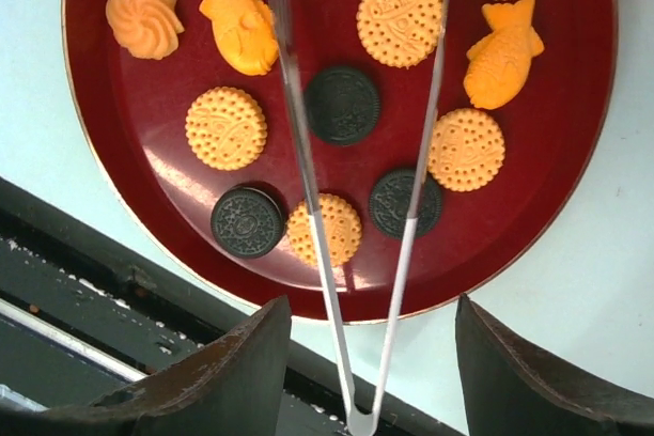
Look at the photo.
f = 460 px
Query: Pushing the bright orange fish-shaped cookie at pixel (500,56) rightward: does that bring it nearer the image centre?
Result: no
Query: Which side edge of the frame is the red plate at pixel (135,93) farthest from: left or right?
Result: right
